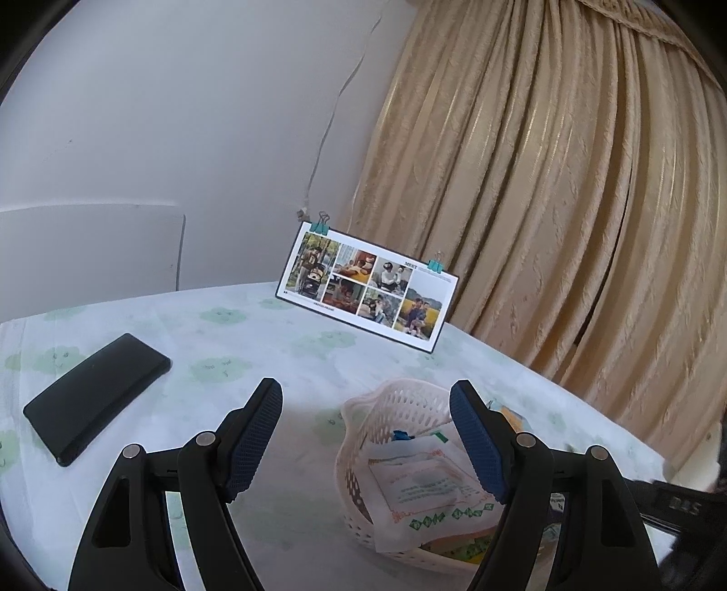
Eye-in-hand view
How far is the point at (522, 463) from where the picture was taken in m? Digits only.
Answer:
0.060
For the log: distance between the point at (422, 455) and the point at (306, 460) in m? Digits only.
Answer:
0.095
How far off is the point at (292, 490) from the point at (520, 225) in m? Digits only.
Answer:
0.915
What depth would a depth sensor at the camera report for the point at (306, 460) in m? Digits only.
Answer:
0.200
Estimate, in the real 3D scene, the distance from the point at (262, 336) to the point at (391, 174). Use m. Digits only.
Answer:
0.945
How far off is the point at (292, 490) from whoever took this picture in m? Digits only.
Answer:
0.168
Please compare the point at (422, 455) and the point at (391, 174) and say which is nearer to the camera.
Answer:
point at (422, 455)
